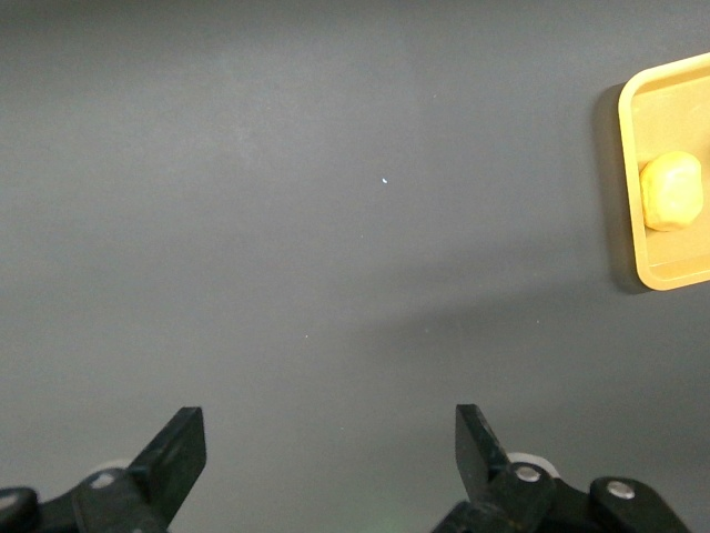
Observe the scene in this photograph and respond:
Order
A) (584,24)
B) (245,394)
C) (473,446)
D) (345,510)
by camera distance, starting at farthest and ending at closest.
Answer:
(345,510)
(245,394)
(584,24)
(473,446)

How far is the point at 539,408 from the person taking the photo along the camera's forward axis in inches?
23.39

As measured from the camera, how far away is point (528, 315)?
0.57m

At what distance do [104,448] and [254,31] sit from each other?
0.59 meters

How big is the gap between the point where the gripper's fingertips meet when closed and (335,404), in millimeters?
444

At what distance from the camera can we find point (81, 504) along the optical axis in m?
0.10

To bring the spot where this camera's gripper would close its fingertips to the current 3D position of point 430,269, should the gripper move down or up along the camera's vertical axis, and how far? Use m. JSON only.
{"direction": "up", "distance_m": 0.065}

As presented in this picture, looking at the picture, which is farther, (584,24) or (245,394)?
(245,394)

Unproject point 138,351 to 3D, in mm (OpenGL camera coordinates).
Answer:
(-296, -107, -574)

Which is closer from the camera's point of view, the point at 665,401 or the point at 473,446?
the point at 473,446

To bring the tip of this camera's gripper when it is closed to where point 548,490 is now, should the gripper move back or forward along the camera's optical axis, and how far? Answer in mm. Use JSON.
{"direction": "back", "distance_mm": 65}

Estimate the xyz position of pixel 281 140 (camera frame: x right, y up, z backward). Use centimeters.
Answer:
(-9.3, 15.8, -51.8)

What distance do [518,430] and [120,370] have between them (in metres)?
0.56

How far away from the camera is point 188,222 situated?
538 millimetres

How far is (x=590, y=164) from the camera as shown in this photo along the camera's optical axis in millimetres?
526

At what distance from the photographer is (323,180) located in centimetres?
52.8

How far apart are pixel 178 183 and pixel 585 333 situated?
1.840ft

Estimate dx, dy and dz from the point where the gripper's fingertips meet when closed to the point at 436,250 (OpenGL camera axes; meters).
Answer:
(0.109, 0.089, -0.383)

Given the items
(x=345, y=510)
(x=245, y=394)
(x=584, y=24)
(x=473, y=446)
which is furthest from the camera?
(x=345, y=510)

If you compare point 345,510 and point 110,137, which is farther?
point 345,510

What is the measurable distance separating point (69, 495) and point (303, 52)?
0.50 meters

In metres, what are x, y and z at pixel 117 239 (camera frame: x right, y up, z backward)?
(-0.306, 0.041, -0.542)

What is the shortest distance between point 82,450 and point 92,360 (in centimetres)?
14.1

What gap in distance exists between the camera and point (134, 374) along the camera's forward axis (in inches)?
22.86

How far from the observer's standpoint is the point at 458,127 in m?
0.52

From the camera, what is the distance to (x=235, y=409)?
0.59 m
